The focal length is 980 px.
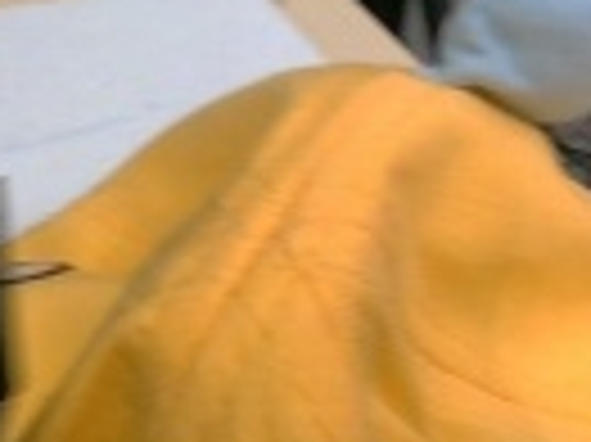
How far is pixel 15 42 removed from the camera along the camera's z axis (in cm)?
59.5

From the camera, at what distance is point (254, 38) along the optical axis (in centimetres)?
62.3

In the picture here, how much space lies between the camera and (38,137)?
53.6cm

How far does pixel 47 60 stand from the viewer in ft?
1.92
